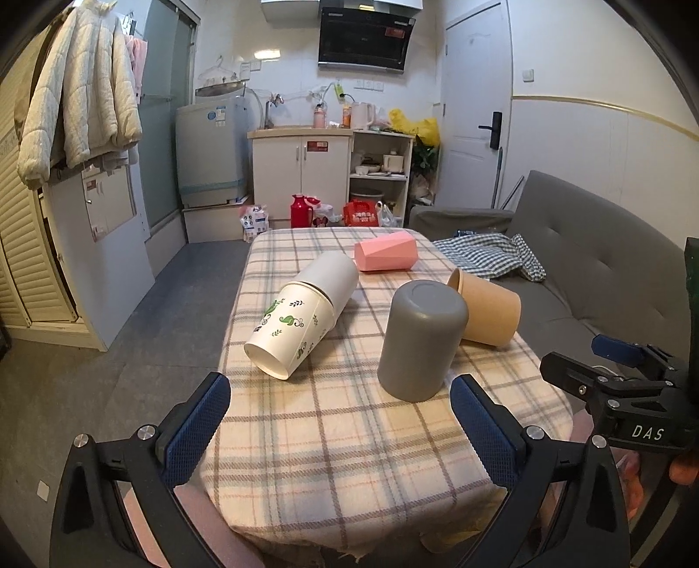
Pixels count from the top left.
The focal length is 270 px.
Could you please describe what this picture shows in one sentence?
Several cups lie or stand on a table with a plaid cover in a small home, with a grey sofa to the right, a kitchen area behind, and open gripper jaws in the foreground.
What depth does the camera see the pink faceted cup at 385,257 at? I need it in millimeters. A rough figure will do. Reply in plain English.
The depth at the pink faceted cup at 385,257 is 433mm.
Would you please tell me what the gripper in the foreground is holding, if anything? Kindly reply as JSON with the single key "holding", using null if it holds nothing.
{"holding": null}
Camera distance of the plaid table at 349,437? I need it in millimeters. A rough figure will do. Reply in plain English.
The plaid table at 349,437 is at a depth of 212mm.
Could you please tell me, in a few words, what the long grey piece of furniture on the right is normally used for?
Sitting or lounging on
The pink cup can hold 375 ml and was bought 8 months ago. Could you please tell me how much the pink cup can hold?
The pink cup can hold 375 ml.
